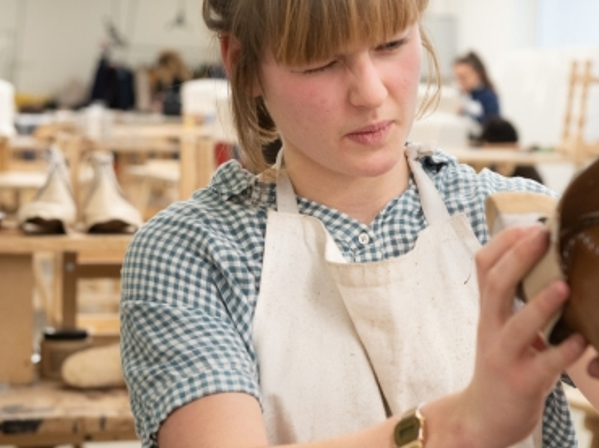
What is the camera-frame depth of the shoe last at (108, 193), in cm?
277.7
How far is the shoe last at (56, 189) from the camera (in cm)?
269.5
